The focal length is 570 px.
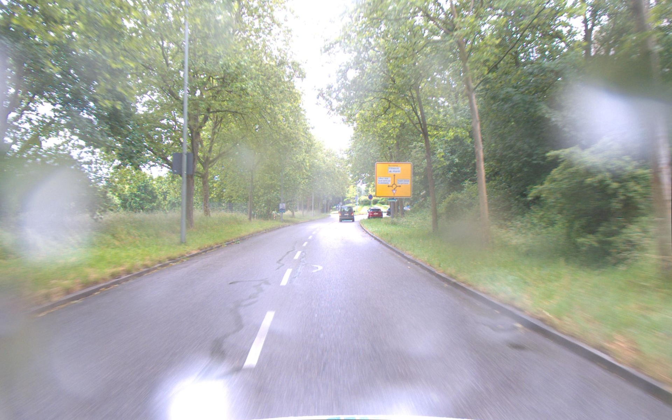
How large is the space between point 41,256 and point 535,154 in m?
15.7

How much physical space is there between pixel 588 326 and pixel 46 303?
7907mm

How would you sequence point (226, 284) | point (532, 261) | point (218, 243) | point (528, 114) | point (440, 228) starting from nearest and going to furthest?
point (226, 284)
point (532, 261)
point (528, 114)
point (218, 243)
point (440, 228)

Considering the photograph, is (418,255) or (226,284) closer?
(226,284)

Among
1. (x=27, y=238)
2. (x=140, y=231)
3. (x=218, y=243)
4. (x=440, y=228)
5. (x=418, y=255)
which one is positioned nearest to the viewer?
(x=27, y=238)

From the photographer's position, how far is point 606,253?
1240 cm

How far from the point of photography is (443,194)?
3922 cm

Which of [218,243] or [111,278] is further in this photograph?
[218,243]

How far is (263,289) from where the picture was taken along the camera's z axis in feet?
36.6

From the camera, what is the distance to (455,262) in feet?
46.9

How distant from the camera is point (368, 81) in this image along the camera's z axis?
26.3m

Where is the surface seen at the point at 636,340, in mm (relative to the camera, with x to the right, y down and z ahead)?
(3207, 1393, 6154)

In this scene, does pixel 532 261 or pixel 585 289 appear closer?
pixel 585 289

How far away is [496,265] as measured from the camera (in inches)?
520

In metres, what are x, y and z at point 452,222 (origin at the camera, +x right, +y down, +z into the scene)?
(5.70, 0.78, 29.01)

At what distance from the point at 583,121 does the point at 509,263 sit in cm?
820

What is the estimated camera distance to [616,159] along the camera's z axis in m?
12.2

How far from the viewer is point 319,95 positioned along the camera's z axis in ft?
93.6

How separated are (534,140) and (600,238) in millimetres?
8970

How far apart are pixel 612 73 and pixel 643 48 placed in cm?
1421

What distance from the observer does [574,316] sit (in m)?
7.45

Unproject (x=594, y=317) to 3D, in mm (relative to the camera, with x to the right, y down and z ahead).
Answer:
(3293, 1373, 7360)

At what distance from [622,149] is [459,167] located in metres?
25.8
